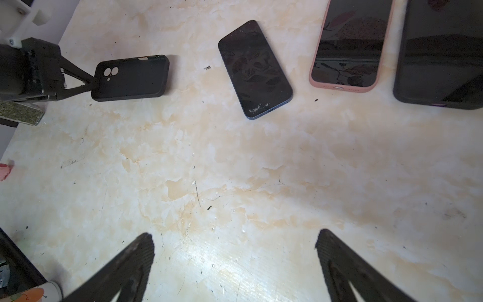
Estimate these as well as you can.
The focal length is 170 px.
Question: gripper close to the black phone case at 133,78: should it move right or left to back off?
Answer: Right.

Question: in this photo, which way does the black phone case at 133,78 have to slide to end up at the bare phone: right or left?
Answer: Right.

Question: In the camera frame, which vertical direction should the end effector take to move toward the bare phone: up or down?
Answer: Up.

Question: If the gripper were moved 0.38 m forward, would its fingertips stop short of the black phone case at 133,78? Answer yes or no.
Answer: No.

